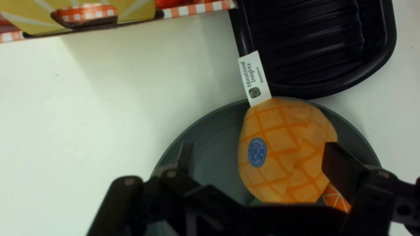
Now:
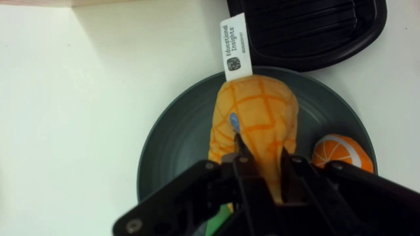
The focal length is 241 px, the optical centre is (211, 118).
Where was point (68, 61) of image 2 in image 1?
[58, 93]
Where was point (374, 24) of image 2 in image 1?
[384, 47]
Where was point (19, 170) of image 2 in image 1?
[9, 213]
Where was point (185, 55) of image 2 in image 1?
[187, 83]
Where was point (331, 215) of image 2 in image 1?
on the gripper
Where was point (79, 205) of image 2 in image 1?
out of view
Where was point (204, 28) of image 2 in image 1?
[206, 53]
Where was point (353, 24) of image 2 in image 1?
[360, 46]
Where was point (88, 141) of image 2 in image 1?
[85, 178]
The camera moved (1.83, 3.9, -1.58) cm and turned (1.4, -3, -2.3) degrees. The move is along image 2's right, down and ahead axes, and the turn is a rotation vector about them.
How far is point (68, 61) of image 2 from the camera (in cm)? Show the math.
In image 1: (58, 93)
Lens distortion: small
Corrected for the turn = (58, 93) rotated by (-1.4, 3, 2.3) degrees = (76, 94)
Disparity in y = 94 - 61 = 33 px
Pixels from centre = 94 - 118 = -24 px
Depth = (focal length × move down - pixels from centre × move ahead) / disparity = (241 × 3.9 - (-24) × (-1.58)) / 33 = (939.9 - 37.92) / 33 = 901.98 / 33 = 27.3 cm
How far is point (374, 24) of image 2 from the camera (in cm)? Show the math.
In image 1: (384, 47)
Lens distortion: small
Corrected for the turn = (384, 47) rotated by (-1.4, 3, 2.3) degrees = (405, 58)
Disparity in y = 58 - 24 = 34 px
Pixels from centre = 58 - 118 = -60 px
Depth = (focal length × move down - pixels from centre × move ahead) / disparity = (241 × 3.9 - (-60) × (-1.58)) / 34 = (939.9 - 94.8) / 34 = 845.1 / 34 = 24.9 cm
